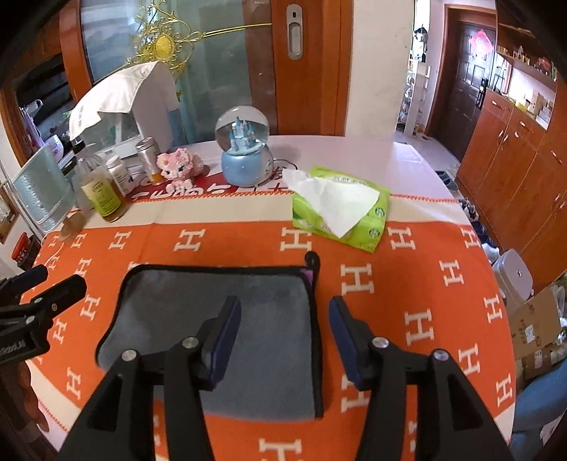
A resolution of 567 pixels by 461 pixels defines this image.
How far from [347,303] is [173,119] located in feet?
2.128

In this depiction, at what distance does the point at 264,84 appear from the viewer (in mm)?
472

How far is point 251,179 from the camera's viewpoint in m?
0.390

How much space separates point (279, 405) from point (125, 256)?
0.350 meters

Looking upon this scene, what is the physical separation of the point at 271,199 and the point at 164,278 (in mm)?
225

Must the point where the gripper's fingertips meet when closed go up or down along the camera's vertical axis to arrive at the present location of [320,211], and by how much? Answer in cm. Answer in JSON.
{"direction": "up", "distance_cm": 7.7}

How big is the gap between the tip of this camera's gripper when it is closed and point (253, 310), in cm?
13.5

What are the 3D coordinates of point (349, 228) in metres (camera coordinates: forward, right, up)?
(0.257, 0.080, 0.019)

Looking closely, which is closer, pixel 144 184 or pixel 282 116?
pixel 144 184

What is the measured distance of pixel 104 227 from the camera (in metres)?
0.369

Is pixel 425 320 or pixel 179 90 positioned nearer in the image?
pixel 425 320

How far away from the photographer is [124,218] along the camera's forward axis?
380 mm

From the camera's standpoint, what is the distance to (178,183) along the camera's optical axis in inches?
16.34

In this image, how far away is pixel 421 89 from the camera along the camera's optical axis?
172.5 centimetres

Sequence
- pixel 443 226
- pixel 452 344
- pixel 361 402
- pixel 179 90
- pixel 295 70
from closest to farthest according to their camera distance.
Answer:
pixel 361 402 → pixel 452 344 → pixel 443 226 → pixel 295 70 → pixel 179 90

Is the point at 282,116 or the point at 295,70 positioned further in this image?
the point at 282,116

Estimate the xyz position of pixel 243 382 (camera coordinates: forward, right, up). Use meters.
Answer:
(0.196, -0.044, -0.148)

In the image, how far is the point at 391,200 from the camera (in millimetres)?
375

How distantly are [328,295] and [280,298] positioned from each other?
6.3 cm

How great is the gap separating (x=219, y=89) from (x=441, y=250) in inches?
26.37

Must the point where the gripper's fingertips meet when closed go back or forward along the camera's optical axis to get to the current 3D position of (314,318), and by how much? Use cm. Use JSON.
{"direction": "forward", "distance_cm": 10.3}

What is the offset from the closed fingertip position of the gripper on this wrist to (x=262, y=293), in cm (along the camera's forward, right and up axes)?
(13.5, -2.8, -2.5)

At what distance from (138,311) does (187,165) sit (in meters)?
0.299

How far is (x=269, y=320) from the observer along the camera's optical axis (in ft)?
0.797

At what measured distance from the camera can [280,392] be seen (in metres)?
0.185

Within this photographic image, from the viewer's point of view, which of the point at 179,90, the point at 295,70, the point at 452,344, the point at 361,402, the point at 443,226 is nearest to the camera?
the point at 361,402

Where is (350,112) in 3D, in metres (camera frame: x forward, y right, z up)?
(0.496, 0.182, 0.359)
